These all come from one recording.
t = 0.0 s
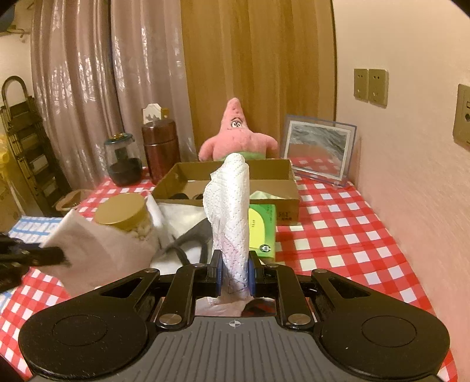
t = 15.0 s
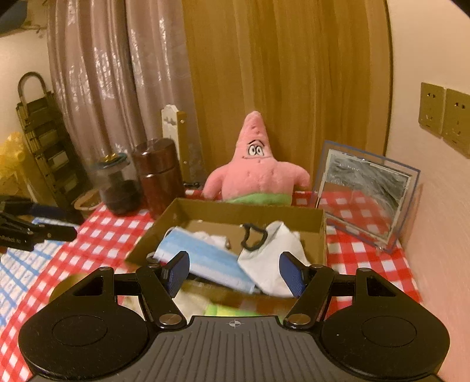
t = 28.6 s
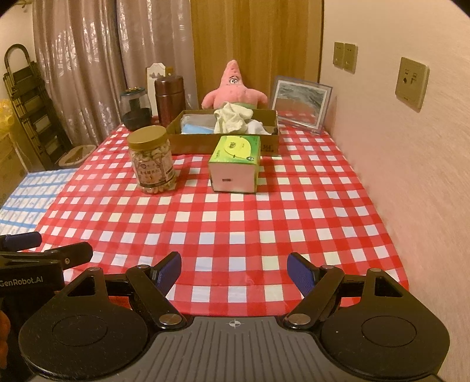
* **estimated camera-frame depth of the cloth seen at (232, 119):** 56.9 centimetres
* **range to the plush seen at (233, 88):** 69.0 centimetres
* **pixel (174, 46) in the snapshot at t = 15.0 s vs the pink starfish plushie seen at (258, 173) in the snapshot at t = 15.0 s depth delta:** 67.7 centimetres
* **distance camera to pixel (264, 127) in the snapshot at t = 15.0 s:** 48.8 centimetres
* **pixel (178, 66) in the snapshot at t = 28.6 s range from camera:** 143.5 centimetres
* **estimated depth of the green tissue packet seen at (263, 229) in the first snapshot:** 32.1 centimetres
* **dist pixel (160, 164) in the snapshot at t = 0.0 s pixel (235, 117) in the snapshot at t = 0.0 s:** 27.1 centimetres
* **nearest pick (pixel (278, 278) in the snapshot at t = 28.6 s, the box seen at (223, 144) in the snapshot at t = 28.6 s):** pixel (278, 278) in the snapshot at t = 28.6 s
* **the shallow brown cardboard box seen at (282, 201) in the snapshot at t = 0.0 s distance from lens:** 42.0 centimetres
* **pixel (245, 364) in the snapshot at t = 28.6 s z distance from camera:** 4.0 centimetres
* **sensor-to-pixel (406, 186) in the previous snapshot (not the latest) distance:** 31.0 centimetres
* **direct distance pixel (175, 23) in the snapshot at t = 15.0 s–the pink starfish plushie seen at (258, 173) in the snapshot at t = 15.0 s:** 131.4 centimetres
